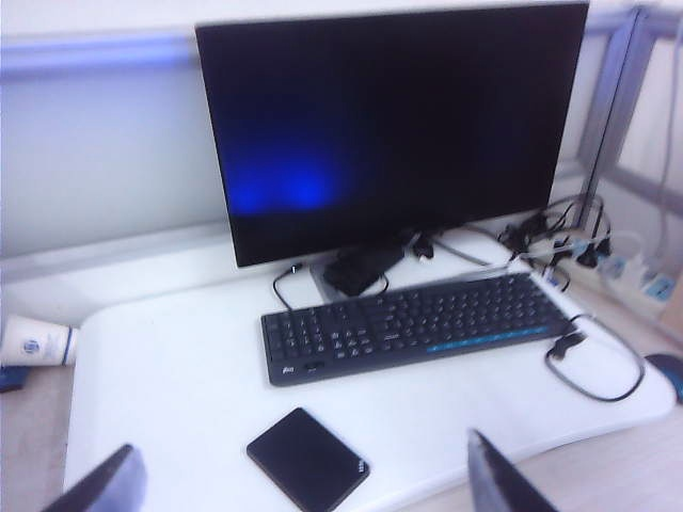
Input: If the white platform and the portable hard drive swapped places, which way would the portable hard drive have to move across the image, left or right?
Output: left
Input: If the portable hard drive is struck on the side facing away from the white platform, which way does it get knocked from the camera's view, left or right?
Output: left
